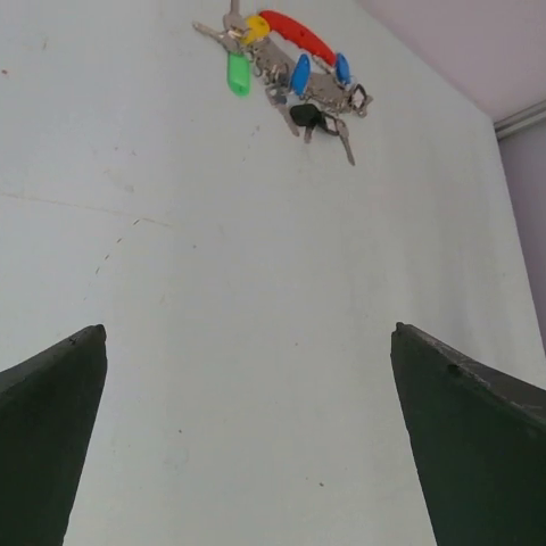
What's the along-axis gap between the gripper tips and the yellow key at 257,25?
402 mm
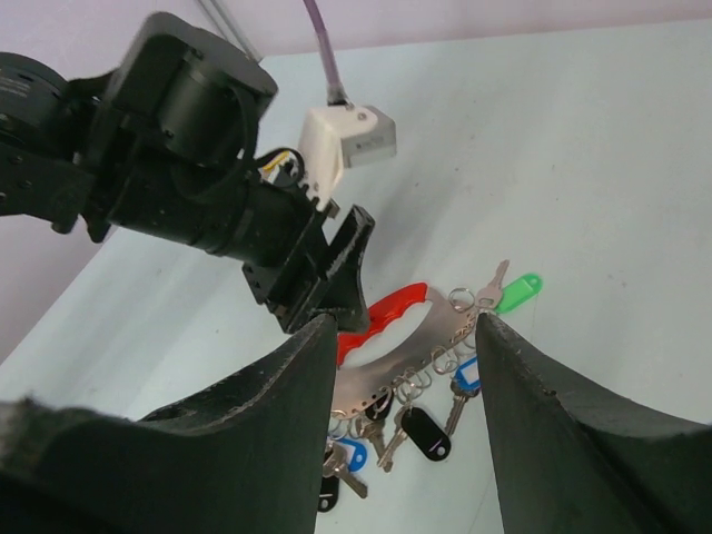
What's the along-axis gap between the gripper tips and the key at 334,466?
37 mm
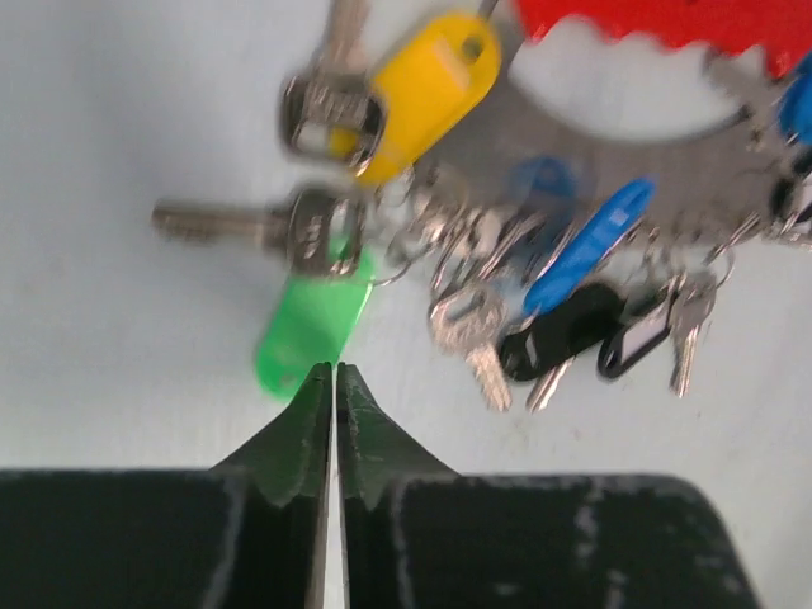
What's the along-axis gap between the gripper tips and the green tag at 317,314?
11 mm
